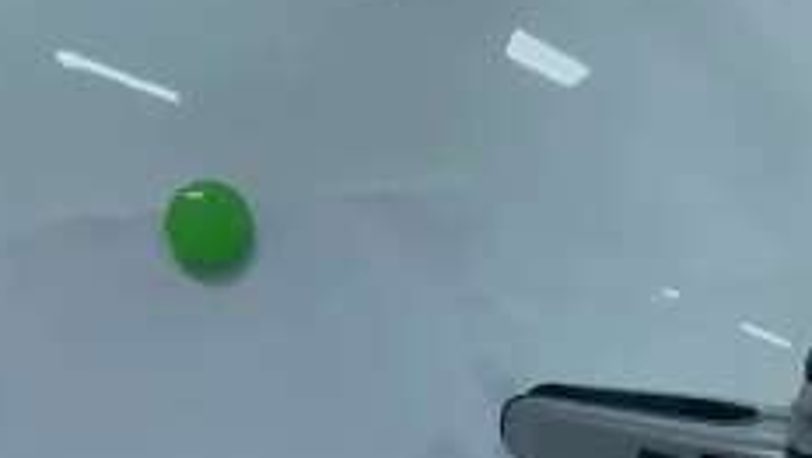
**Find the true width of the magnet at (208, 229). No need to be exact.**
3 cm

**Now find how far the sheet at (292, 375) is from the magnet at (208, 229). No need to be exact.**
6 cm

**What distance separates the magnet at (208, 229) from the camera? No need to be exact.**
18 cm

**Could you estimate how far the sheet at (292, 375) is from the camera? No need to be exact.**
19 cm

